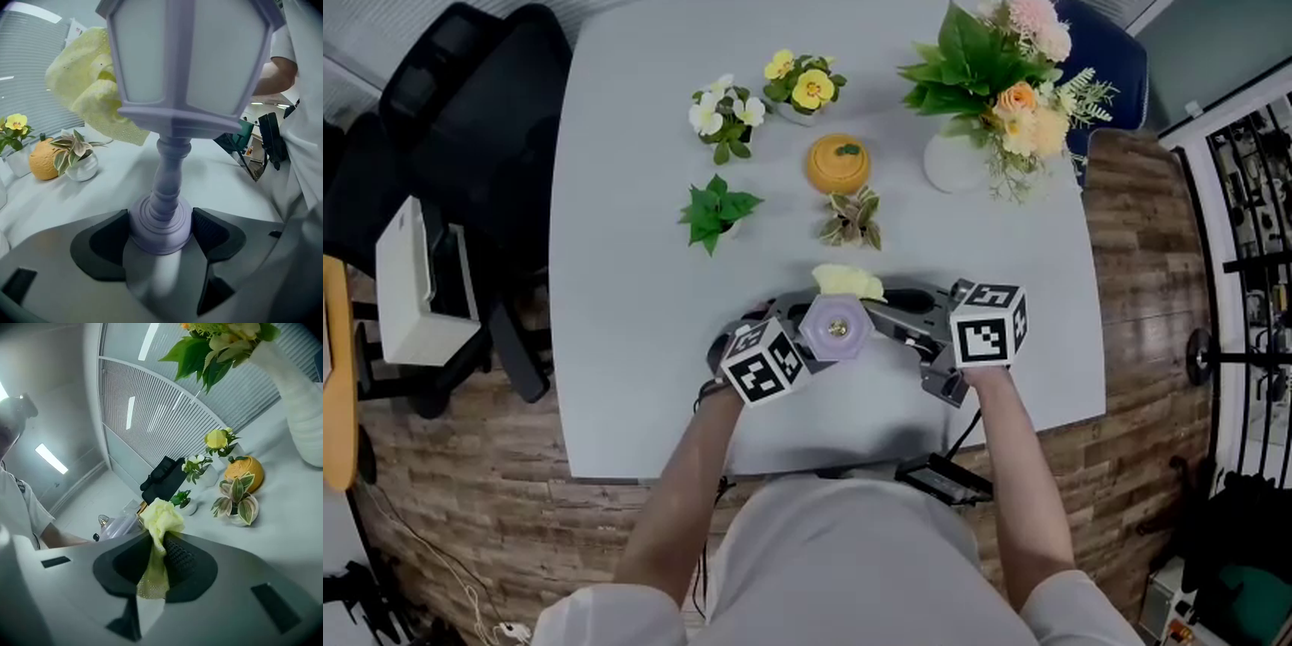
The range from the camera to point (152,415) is 83.0 cm.
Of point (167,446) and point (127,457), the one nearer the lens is point (167,446).
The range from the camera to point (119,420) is 116.9 cm.
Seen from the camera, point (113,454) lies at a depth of 224.4 cm.
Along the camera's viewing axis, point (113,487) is 326.0 cm out.
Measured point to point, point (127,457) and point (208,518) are 192.9 cm apart.
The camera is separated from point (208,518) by 24.5 cm.
